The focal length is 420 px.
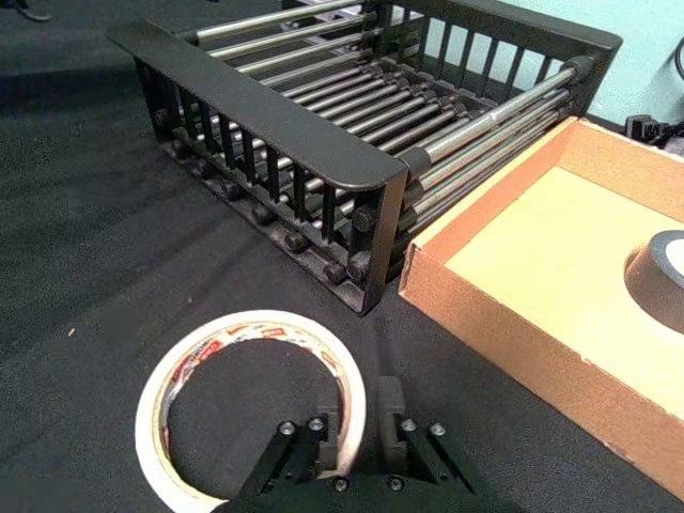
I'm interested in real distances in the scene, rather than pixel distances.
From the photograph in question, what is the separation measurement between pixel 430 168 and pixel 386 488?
13.0 centimetres

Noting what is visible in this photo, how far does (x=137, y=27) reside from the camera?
25.8 cm

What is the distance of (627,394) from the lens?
0.517ft

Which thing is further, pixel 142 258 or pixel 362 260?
pixel 142 258

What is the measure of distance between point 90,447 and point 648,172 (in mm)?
361

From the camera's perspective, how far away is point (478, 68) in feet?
1.49

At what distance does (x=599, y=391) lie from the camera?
0.545 feet

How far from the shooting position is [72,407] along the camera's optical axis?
176 mm

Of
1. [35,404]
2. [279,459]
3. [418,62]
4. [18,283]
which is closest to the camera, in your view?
[279,459]

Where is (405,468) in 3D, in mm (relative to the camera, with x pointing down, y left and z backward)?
(74, -22, -150)

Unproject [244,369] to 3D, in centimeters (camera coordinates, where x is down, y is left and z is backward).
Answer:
(4.9, 4.7, -19.4)

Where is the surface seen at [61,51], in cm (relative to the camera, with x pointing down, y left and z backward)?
(-22.2, 29.8, -43.8)

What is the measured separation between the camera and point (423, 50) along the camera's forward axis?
1.280ft

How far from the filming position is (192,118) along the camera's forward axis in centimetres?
28.8

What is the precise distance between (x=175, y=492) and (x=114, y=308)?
0.10m

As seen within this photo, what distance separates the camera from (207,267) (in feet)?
0.78

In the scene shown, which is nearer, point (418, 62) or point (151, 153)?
point (151, 153)

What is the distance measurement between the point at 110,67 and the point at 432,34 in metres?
0.34

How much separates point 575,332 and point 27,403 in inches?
10.18

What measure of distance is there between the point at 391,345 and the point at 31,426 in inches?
6.19

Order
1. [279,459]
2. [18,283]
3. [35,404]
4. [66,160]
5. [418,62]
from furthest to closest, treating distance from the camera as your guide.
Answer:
[418,62]
[66,160]
[18,283]
[35,404]
[279,459]

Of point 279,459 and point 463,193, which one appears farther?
point 463,193

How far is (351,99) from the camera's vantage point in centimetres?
37.4
